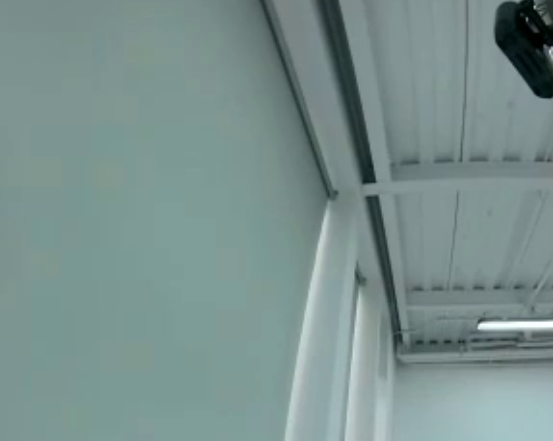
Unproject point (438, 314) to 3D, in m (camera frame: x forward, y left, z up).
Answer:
(3.052, -1.964, -1.102)

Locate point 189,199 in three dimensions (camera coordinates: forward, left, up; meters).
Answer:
(0.770, 0.215, 0.056)

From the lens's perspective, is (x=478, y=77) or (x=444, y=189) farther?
(x=444, y=189)

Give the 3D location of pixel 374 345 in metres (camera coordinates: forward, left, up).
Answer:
(2.052, -0.749, -0.977)

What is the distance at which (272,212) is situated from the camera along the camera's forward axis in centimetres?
116.2

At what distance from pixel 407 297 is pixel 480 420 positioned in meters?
2.25

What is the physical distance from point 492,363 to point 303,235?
3.92 metres

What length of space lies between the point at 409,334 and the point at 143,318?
372.0 cm

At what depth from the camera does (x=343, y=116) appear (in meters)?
1.53

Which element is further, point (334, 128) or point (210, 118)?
point (334, 128)

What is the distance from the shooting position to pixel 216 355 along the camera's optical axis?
0.75m

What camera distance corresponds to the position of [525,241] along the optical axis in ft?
6.38

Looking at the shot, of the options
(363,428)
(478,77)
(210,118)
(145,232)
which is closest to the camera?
(145,232)

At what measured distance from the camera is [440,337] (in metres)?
3.45

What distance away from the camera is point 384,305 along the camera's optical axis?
8.796ft

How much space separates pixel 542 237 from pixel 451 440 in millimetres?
2995

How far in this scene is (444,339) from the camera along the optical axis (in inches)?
136.57

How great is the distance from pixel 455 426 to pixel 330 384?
3432mm

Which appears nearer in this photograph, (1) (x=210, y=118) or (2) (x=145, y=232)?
(2) (x=145, y=232)

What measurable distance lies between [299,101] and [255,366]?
120.7 cm

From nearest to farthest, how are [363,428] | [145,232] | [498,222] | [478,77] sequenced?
[145,232] → [478,77] → [363,428] → [498,222]

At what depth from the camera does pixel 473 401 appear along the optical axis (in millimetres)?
2856

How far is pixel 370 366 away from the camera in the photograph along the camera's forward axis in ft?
6.29
